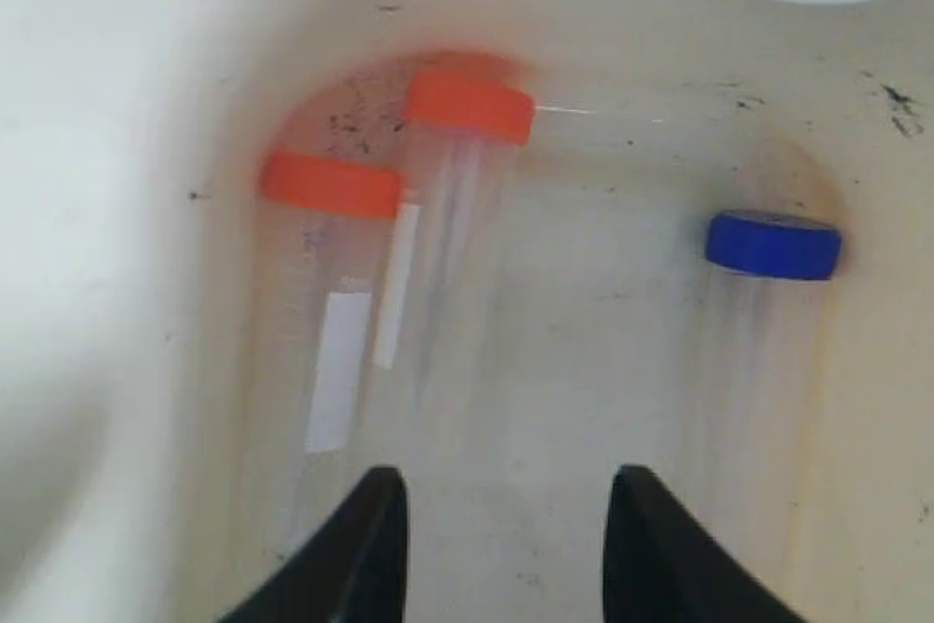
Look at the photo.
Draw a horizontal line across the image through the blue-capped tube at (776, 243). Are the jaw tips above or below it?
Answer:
Below.
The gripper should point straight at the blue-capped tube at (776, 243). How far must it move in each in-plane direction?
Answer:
Right: 70 mm; up: 11 mm.
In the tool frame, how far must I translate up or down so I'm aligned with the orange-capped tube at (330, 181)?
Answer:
Up: 27 mm.
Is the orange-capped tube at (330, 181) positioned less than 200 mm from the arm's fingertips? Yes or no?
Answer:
Yes.
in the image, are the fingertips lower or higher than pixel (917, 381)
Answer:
Lower.
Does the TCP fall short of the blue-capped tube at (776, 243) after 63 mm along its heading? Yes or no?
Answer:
Yes.
